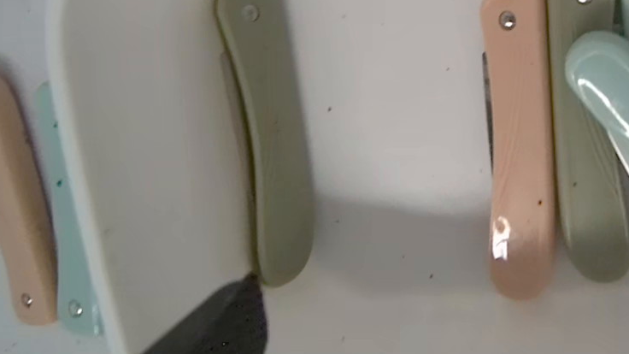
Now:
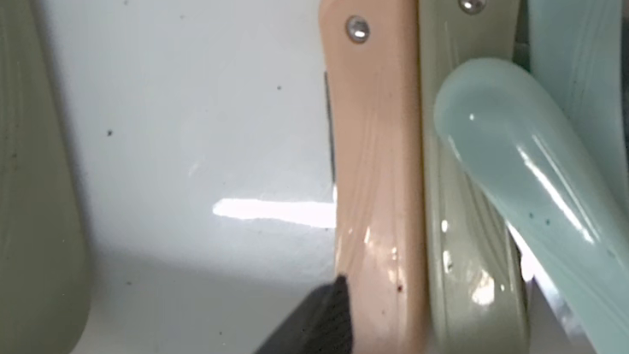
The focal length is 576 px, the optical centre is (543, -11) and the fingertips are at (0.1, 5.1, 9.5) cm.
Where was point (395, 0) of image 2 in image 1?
out of view
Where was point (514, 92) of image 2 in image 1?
[618, 52]
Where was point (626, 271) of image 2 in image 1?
out of view
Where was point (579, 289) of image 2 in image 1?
out of view
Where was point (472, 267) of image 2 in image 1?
[590, 184]
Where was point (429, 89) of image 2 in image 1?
[557, 58]
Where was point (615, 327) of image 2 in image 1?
out of view
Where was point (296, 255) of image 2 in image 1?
[458, 192]
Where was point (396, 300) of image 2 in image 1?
[537, 212]
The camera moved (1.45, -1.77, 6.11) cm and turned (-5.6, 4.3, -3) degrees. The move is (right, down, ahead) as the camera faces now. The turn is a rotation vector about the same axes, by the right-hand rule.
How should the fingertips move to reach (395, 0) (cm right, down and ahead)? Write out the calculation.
Match in image 1: out of view, so can't triangulate
Depth by eye ~ 12.3 cm
Right of the camera = (x - centre x) * depth / focal length = (395 - 543) * 12.3 / 576 = -3.2 cm
Down from the camera = (y - centre y) * depth / focal length = (0 - (-11)) * 12.3 / 576 = 0.2 cm
From the fingertips = (right, down, depth) - fingertips = (-3.2, 0.2, 12.3) - (0.1, 5.1, 9.5) = (-3.3, -4.9, 2.8) cm
Between the fingers? no
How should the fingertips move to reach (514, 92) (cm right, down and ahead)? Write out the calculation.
Match in image 1: (618, 52)
Lens distortion: small
Without the rotation = (618, 52) rotated by (5.6, -4.3, 3) degrees = (572, -2)
Parallax in y = -2 - 92 = -94 px
Pixels from centre = -2 - (-11) = 9 px
Depth = (focal length * move down - pixels from centre * move ahead) / parallax = (576 * (-1.77) - 9 * 6.11) / (-94) = (-1019.52 - 54.99) / (-94) = -1074.51 / (-94) = 11.4 cm
Right of the camera ~ -0.6 cm
Down from the camera ~ 1.9 cm
From the fingertips = (right, down, depth) - fingertips = (-0.6, 1.9, 11.4) - (0.1, 5.1, 9.5) = (-0.7, -3.2, 1.9) cm
Between the fingers? no
